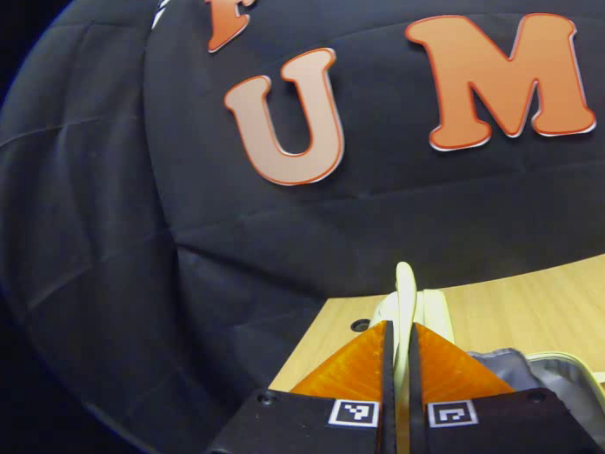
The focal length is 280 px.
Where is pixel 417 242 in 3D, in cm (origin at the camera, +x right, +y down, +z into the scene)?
(27.9, 4.6, 63.9)

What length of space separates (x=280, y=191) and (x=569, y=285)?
30.07 inches

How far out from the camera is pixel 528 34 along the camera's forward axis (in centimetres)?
29.8

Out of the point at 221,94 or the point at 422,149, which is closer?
the point at 422,149

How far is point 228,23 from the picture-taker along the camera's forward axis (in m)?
0.616

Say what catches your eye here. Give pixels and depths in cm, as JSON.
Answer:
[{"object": "table", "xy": [566, 304], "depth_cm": 36.5}]

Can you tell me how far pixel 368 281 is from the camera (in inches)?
29.29

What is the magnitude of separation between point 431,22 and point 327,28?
24.3 centimetres

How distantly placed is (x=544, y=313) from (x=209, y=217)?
0.908 m

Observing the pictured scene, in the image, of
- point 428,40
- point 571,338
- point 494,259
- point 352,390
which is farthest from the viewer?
point 494,259

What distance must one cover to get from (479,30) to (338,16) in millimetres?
326

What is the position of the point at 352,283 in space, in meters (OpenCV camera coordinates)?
(0.135, 0.182, 0.772)

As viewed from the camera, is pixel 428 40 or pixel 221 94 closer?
pixel 428 40

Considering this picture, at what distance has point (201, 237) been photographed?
856 mm

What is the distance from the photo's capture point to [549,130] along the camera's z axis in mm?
377

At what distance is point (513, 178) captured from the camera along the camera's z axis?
0.472 metres

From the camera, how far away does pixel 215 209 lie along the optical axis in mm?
801

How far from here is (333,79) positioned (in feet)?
1.777
